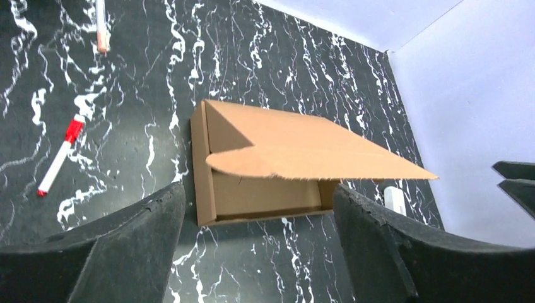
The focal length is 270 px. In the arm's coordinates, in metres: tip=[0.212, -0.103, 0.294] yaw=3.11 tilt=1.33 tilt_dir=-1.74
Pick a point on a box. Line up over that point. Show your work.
Box: pixel (276, 157)
Where the gripper would land: (155, 239)
Error right in the picture ≈ 0.062 m
Error up in the picture ≈ 0.059 m
Picture right, in the arm's axes = (cos(yaw), sin(yaw)) = (cos(3.11), sin(3.11)) = (-1.000, 0.032)
Picture up, in the arm's axes = (-sin(yaw), cos(yaw)) = (-0.032, -1.000)
Move = error right * picture right + error up * picture up = 0.062 * (-1.000, 0.032) + 0.059 * (-0.032, -1.000) = (-0.064, -0.057) m
Goal = tip + move = (0.212, -0.103) + (-0.064, -0.057) = (0.148, -0.160) m
Length of the move = sqrt((-0.064)^2 + (-0.057)^2) = 0.086 m
Lined up already (within 0.02 m)? 0.086 >= 0.02, so no
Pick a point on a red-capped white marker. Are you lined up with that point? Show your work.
Red-capped white marker: pixel (79, 121)
Where the gripper would land: (155, 239)
Error right in the picture ≈ -0.124 m
Error up in the picture ≈ 0.143 m
Picture right, in the arm's axes = (cos(yaw), sin(yaw)) = (cos(3.11), sin(3.11)) = (-1.000, 0.032)
Picture up, in the arm's axes = (-sin(yaw), cos(yaw)) = (-0.032, -1.000)
Move = error right * picture right + error up * picture up = -0.124 * (-1.000, 0.032) + 0.143 * (-0.032, -1.000) = (0.119, -0.147) m
Goal = tip + move = (0.212, -0.103) + (0.119, -0.147) = (0.331, -0.250) m
Length of the move = sqrt(0.119^2 + (-0.147)^2) = 0.189 m
Lined up (within 0.02 m)? 0.189 >= 0.02, so no
